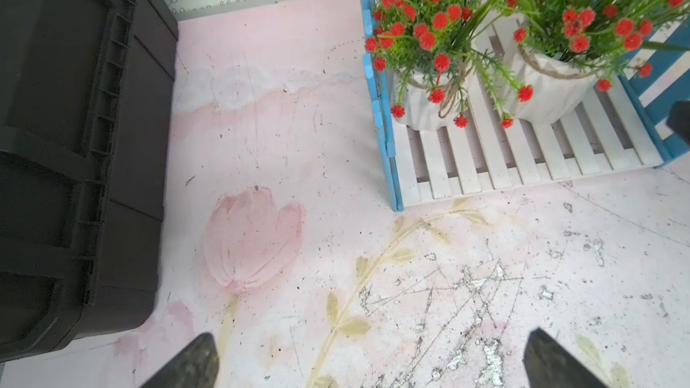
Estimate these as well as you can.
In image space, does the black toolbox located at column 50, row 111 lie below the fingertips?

No

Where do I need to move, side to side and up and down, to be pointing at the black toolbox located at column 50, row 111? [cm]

Left 24.5 centimetres, up 2.0 centimetres

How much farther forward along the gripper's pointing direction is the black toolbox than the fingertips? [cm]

17.0 centimetres

